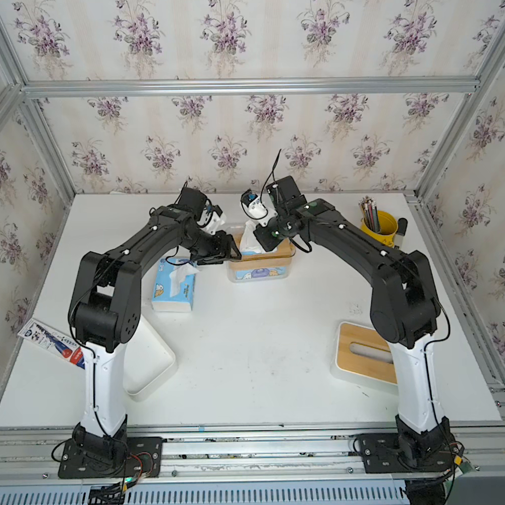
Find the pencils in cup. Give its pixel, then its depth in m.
(368, 208), 0.970 m
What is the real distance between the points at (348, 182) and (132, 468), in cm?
101.1
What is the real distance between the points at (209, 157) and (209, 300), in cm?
46.3
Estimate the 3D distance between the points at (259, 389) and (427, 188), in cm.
87.5
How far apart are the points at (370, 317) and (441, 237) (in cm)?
72.6
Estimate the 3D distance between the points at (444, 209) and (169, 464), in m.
1.077
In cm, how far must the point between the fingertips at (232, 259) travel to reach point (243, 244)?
5.5
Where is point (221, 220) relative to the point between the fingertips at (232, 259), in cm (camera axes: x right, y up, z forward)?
-2.8, 10.1, -2.1
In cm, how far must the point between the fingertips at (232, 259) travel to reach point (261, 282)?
11.2
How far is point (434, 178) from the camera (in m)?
1.210
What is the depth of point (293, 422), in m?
0.796
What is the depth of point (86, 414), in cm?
63.0
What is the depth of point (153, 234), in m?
0.657
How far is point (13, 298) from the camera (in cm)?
95.2
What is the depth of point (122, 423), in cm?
65.8
